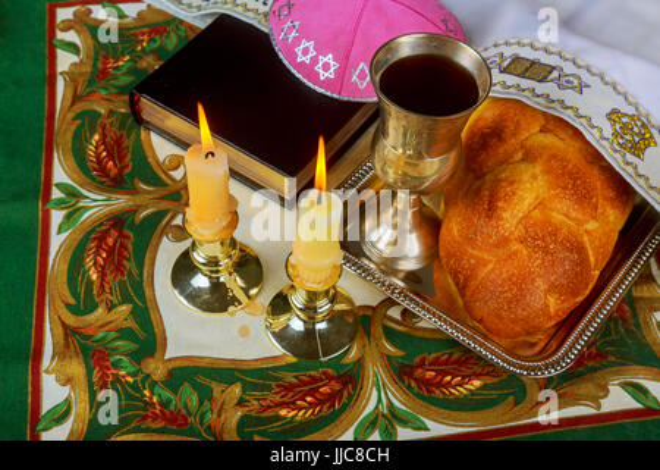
Find the distance between the lit candle at pixel (317, 234) and the camera. Measure in millimetres. 679 mm
Find the distance between the challah bread and the camera. Measure in millimetres. 753 mm
Find the distance between the black book and the camera. Measure in millimetres. 835 mm
Find the distance between the candlestick holder at pixel (217, 273) and the camera. Measure in millimetres. 793 mm
Find the distance between the silver kiddush cup and the camera. Measure in millimetres. 715 mm
